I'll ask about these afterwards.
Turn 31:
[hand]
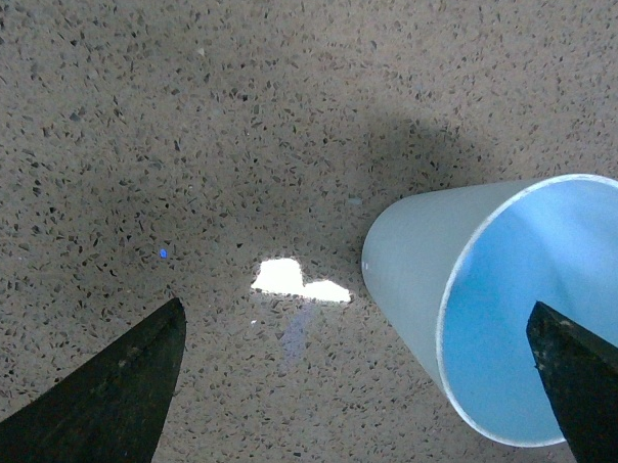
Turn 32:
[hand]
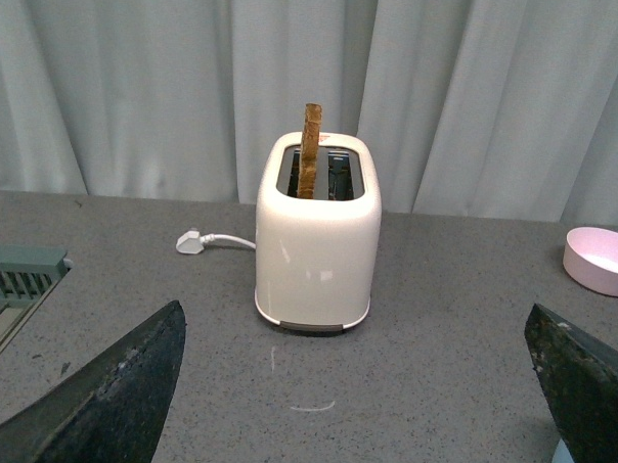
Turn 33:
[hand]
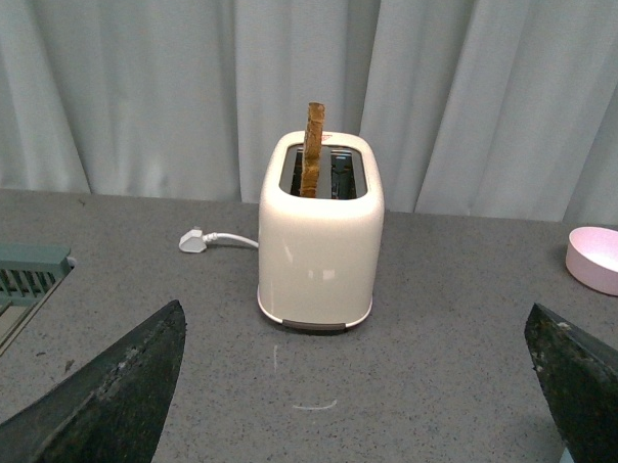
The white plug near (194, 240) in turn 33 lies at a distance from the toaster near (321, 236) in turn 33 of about 256 mm.
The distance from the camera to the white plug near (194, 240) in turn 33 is 577 mm.
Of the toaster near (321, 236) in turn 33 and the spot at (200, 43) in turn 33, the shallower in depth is the toaster near (321, 236) in turn 33.
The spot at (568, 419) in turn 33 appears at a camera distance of 83 mm.
